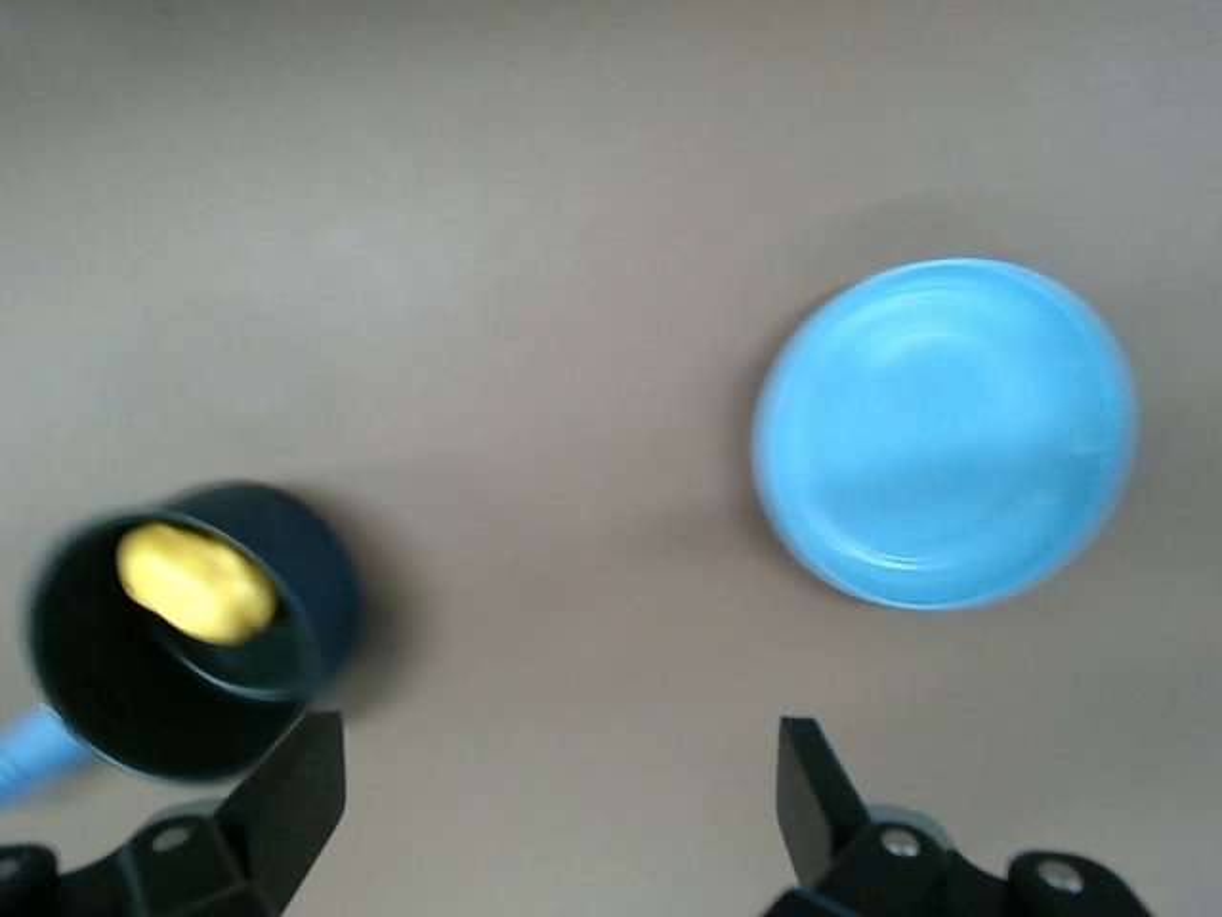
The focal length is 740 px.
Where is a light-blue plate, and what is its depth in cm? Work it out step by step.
Pixel: (944, 447)
Edge pixels: (944, 260), (944, 608)
Apparent size = 608 − 260 = 348 px
Real size ≈ 20.1 cm
Distance from the camera = focal length × real size / apparent size = 740 × 20.1 / 348 = 42.7 cm
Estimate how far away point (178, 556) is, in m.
0.411
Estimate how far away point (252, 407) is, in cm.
46.3
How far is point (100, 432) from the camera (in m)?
0.473
